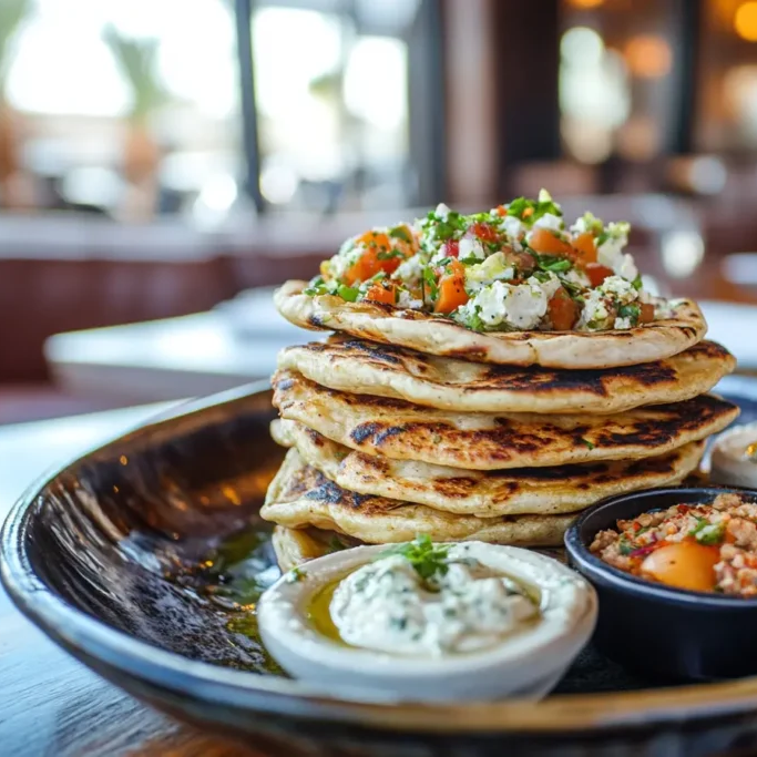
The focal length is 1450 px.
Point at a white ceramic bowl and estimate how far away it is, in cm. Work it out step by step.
Location: (430, 674)
Edges: (263, 641), (590, 633)
Span in the image = √((590 − 263)² + (641 − 633)²) = 327 px
Real span ≈ 7.9 cm
Depth = focal length × real span ÷ span in the image = 1450 × 7.9 ÷ 327 = 35.0 cm
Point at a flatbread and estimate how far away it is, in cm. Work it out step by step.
Location: (493, 428)
Edges: (283, 415), (732, 421)
Span in the image = √((732 − 283)² + (421 − 415)²) = 449 px
Real span ≈ 13.6 cm
Depth = focal length × real span ÷ span in the image = 1450 × 13.6 ÷ 449 = 43.9 cm
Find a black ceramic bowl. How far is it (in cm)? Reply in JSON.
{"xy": [727, 620], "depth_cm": 36.8}
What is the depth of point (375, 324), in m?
0.436
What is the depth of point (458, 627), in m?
0.353
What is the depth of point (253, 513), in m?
0.515
